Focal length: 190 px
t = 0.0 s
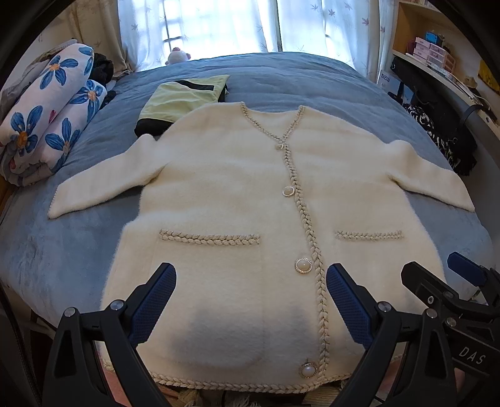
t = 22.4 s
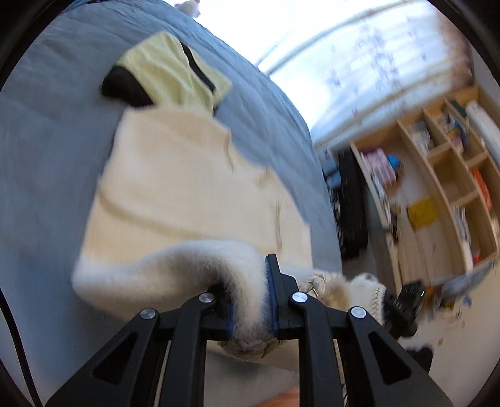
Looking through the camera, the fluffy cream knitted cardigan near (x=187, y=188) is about 30.8cm away.
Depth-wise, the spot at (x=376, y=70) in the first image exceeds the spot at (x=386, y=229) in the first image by 61.3cm.
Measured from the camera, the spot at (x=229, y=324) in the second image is 6.7cm away.
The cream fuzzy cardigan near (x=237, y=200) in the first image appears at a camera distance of 30.8cm.
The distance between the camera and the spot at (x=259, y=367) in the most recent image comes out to 27.1cm.
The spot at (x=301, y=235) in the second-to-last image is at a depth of 25.6cm.
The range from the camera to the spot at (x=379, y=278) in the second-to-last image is 21.2cm.
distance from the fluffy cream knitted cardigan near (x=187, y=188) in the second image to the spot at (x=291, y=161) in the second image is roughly 54.9cm
